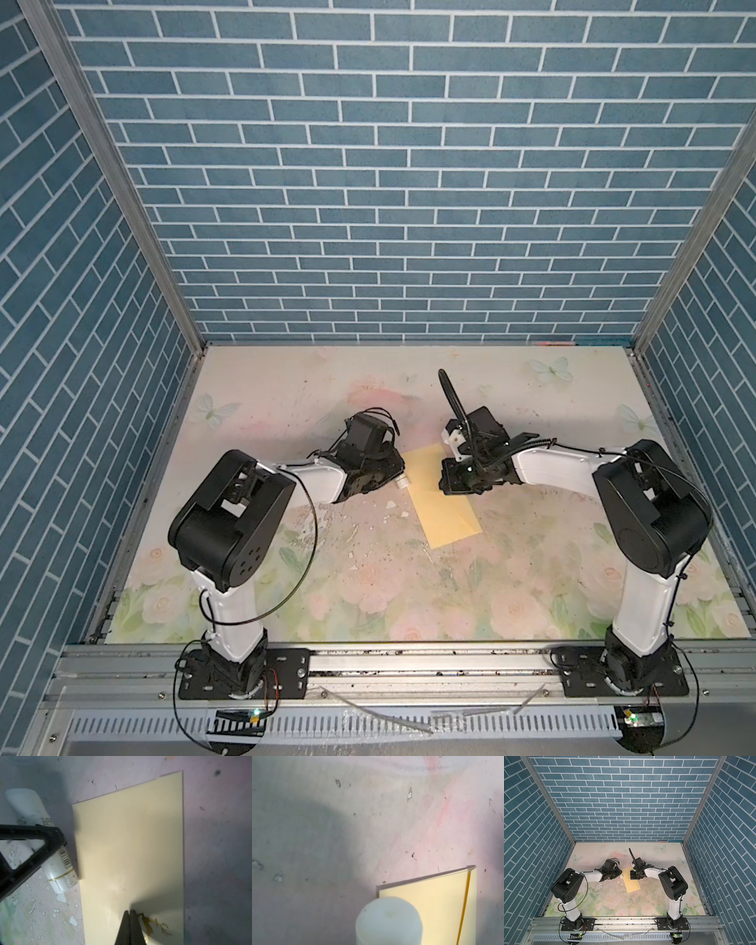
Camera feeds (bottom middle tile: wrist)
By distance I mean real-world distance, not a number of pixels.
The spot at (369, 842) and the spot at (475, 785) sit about 12.0 centimetres from each other.
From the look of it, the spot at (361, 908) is 10.0 centimetres from the camera.
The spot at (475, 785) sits 16.1 centimetres from the camera.
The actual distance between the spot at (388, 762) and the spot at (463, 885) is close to 11.3 centimetres.
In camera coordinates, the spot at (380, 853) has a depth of 10.6 centimetres.
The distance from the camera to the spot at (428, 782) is 12.7 centimetres.
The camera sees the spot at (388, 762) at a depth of 10.7 centimetres.
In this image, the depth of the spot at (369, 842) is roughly 10.1 centimetres.
